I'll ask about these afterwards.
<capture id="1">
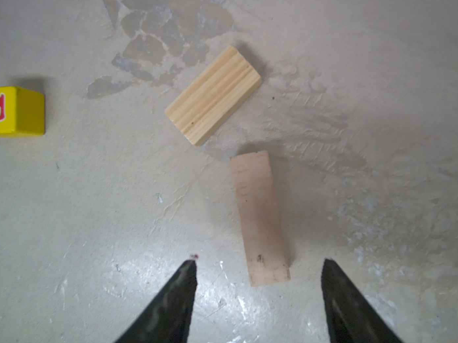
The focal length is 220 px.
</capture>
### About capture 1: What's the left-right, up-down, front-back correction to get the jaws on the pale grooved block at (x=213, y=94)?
left by 2.7 cm, then up by 5.3 cm, then forward by 8.0 cm

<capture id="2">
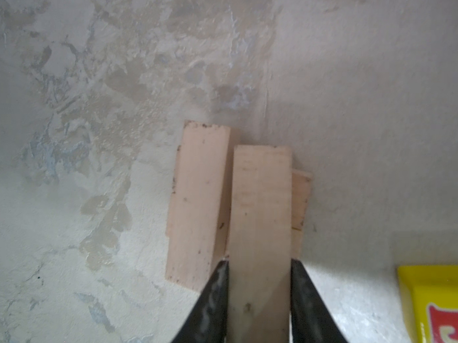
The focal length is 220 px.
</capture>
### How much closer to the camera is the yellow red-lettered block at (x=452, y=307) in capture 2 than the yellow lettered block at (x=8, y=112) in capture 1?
5.9 cm

